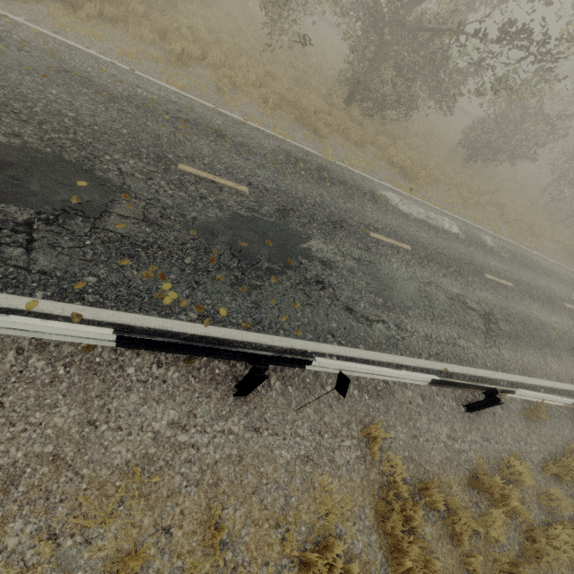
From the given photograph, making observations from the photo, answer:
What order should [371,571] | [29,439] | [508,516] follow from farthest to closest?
[508,516] → [371,571] → [29,439]

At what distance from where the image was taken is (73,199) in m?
4.48

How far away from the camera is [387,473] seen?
450cm

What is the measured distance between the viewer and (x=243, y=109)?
376 inches

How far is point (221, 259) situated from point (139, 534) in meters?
3.77

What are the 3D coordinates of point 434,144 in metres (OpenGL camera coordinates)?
(9.23, 8.89, -17.95)

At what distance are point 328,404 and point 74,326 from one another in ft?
12.2

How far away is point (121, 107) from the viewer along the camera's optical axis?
633 centimetres

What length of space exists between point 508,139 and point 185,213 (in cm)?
2167

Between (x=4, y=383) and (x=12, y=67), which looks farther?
(x=12, y=67)

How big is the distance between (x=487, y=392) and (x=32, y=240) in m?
8.17

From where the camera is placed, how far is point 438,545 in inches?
166

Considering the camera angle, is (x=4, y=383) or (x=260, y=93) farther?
(x=260, y=93)

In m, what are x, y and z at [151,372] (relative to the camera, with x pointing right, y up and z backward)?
(-1.81, -1.14, -3.82)

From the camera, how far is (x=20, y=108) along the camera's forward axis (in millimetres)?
5031

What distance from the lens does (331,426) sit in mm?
4531

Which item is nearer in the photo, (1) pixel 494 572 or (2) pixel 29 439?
(2) pixel 29 439

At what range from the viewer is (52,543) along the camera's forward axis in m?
2.66

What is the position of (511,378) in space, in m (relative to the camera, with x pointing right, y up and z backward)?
(5.66, -2.29, -7.23)

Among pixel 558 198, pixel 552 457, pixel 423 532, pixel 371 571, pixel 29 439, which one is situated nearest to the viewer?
pixel 29 439

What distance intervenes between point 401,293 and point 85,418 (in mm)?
6472

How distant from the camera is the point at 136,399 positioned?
3590 mm

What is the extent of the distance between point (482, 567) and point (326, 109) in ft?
47.6
